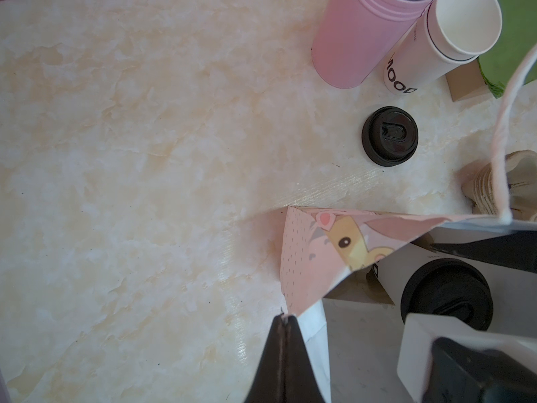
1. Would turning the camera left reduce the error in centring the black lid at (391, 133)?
no
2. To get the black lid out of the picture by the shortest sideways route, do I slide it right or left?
right
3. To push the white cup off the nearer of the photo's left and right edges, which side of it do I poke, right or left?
left
